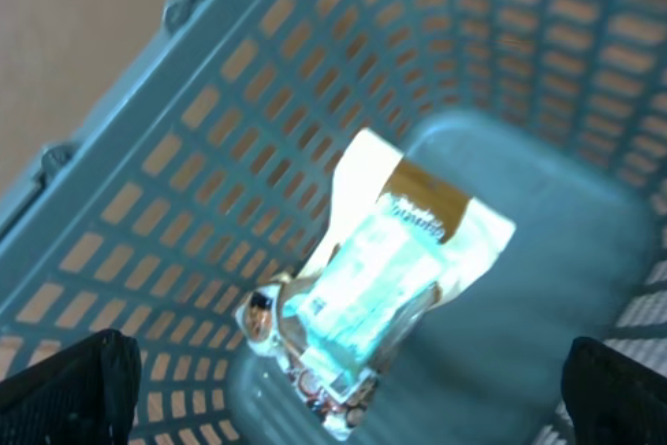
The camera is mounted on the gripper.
(1) What translation, sideways and vertical only, points the jaws at the grey basket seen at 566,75? Roughly is fine.
Solution: right 147 mm; up 16 mm
(2) What's the distance to the grey basket from the camera position? Roughly is fine.
Solution: 295 mm
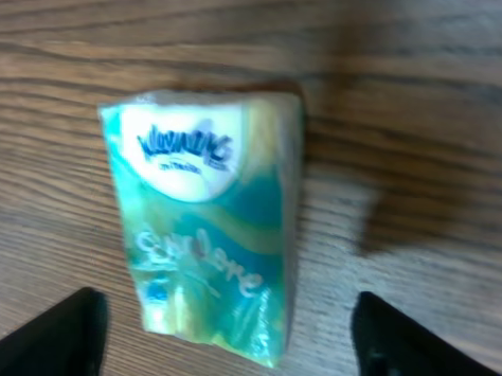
(3) What translation, sideways and vertical only, points the jaws at the packet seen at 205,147? Roughly is fine.
Solution: left 4 mm; up 45 mm
(4) What's the distance to the packet from the camera position? Roughly is fine.
Solution: 80 mm
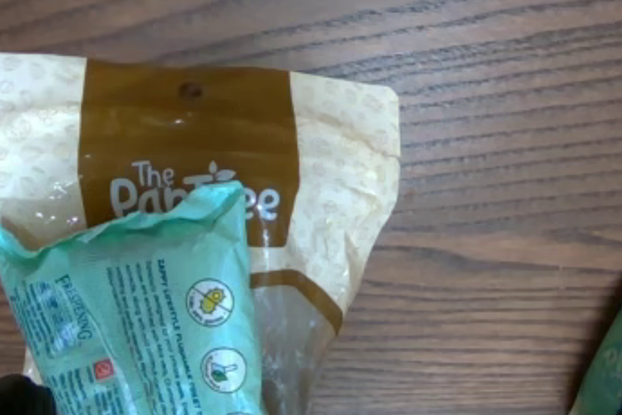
(5) What's the distance to the green packet seen at 132,300 from the camera position? Roughly is fine.
Solution: 158 mm
